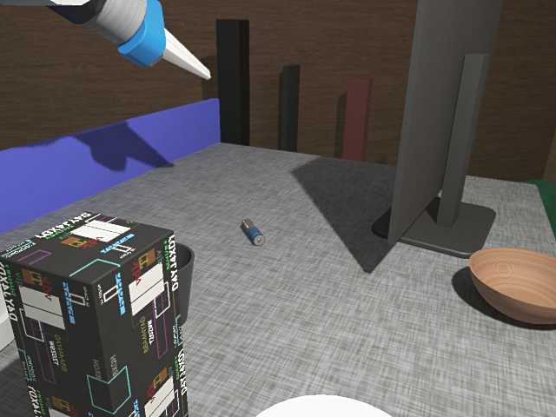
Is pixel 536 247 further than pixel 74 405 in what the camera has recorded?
Yes

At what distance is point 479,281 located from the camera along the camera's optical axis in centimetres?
50.5

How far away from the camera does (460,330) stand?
1.610ft

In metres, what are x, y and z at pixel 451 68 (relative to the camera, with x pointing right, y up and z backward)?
(0.230, 0.186, -0.579)

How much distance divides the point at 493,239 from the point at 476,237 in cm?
4.1

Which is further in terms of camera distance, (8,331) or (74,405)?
(8,331)

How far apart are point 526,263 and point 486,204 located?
299 millimetres

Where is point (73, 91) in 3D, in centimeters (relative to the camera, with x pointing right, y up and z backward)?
(-105.9, 60.6, -228.8)

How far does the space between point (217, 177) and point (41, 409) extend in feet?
2.338

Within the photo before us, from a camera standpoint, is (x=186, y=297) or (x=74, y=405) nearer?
(x=74, y=405)

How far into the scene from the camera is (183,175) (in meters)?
0.980

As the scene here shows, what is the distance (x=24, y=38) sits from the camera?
7.005 feet

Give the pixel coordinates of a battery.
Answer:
(253,232)

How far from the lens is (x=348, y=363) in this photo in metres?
0.440

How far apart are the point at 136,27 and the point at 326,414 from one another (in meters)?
0.470

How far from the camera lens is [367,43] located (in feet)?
8.930

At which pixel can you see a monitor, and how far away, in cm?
[442,129], 61.7 cm

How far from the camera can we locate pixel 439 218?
0.728 m

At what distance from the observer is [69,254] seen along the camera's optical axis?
0.245m

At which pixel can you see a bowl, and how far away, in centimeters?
(532,285), 56.1 centimeters
